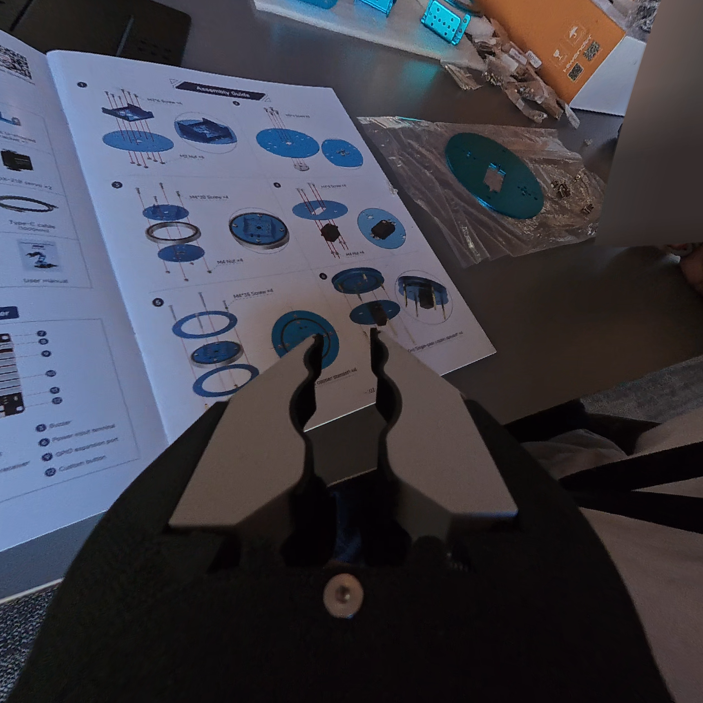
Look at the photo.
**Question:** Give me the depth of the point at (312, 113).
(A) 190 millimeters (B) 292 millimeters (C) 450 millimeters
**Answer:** B

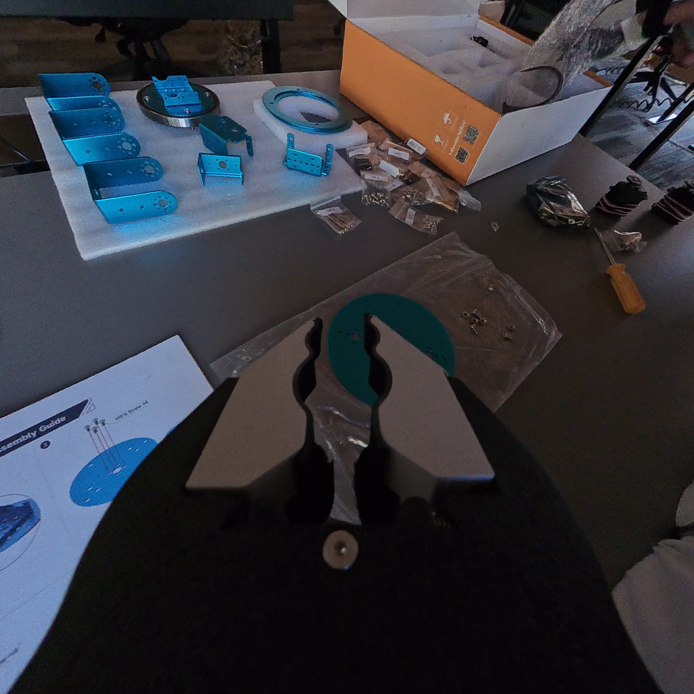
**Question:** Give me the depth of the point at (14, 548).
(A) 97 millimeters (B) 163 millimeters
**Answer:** B

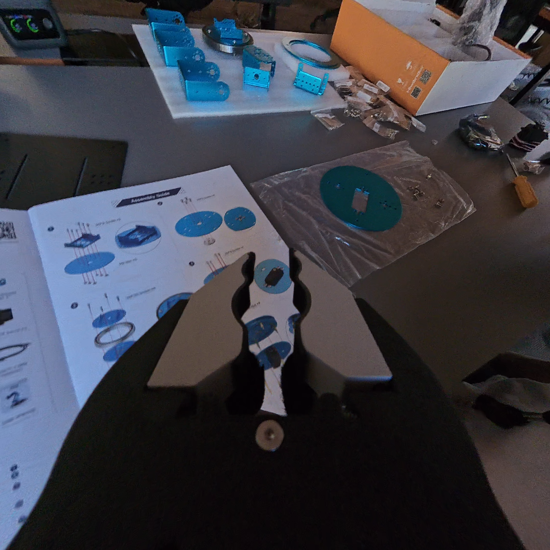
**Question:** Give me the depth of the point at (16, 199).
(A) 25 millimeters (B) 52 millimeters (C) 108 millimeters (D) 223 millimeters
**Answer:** D

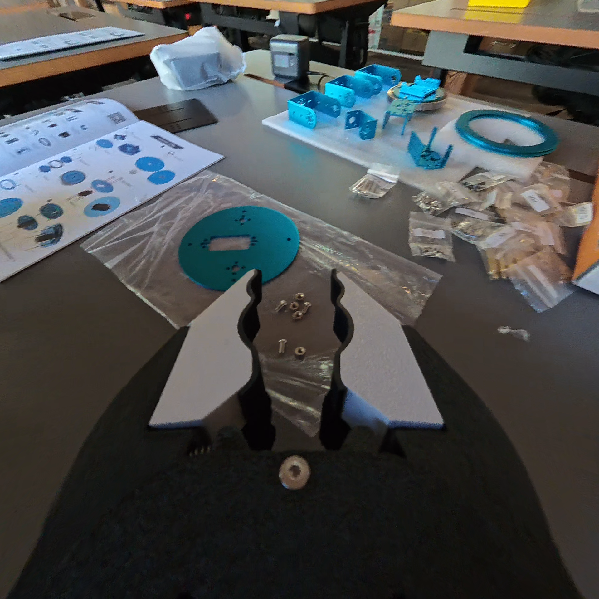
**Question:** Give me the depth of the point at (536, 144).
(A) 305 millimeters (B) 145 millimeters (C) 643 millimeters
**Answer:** A

